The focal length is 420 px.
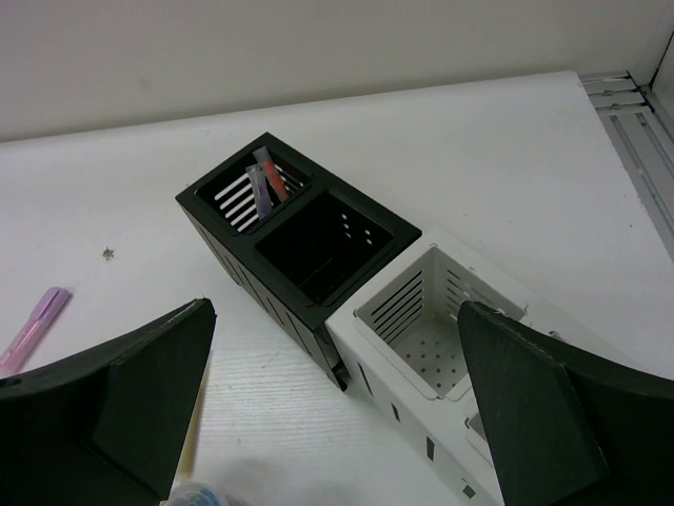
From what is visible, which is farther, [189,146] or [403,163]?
[189,146]

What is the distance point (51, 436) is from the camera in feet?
0.221

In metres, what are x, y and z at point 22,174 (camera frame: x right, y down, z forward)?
(-0.492, -0.121, 0.649)

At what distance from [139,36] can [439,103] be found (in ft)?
1.370

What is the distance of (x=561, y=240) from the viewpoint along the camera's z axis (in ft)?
1.364

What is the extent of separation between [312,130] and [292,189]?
0.728ft

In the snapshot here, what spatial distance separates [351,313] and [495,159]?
1.069 feet

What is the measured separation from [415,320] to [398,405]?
11.0 cm

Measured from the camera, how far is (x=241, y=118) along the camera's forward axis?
24.72 inches

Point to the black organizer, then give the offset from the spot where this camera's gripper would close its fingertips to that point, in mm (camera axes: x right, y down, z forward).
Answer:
(237, 248), offset (-73, -23, 166)

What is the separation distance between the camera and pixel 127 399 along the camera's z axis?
0.300 ft

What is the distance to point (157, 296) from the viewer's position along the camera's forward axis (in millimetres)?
464

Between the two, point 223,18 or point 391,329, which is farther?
point 223,18

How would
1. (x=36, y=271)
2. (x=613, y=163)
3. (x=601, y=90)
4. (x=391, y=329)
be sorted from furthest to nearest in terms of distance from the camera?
(x=601, y=90), (x=36, y=271), (x=613, y=163), (x=391, y=329)

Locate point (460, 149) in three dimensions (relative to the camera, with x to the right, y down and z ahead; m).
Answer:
(0.158, -0.127, 0.514)

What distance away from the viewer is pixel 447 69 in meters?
0.578

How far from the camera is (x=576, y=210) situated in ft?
1.422

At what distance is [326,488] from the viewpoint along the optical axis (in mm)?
326
